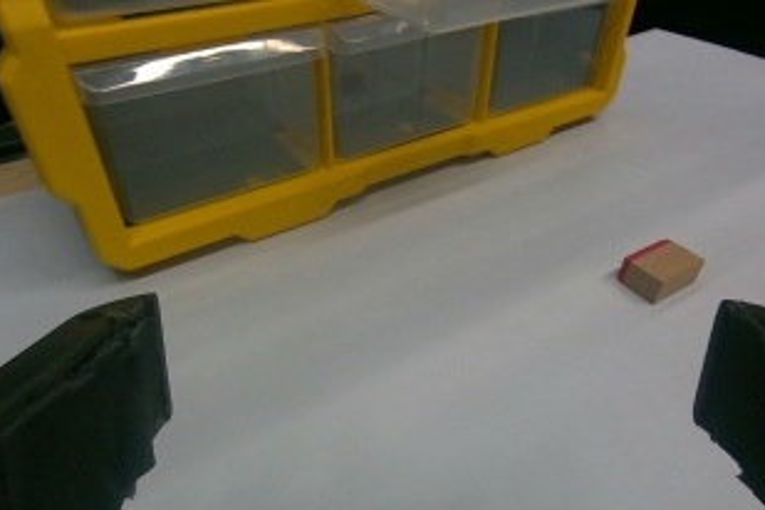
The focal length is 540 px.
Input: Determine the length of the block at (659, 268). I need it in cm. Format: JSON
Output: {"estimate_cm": 4.0}
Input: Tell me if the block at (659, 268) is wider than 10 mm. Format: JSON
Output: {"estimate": true}
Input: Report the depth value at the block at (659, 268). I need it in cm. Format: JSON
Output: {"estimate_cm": 27.2}
